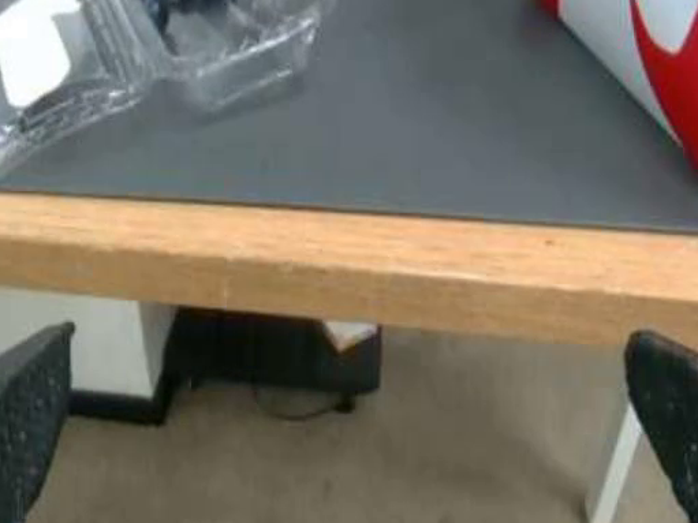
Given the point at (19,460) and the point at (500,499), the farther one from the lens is the point at (500,499).
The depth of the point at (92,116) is 12 inches.
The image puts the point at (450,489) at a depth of 47 inches.
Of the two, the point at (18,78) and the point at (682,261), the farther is the point at (18,78).
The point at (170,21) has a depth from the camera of 18 inches.
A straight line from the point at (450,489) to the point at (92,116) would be 39 inches long.
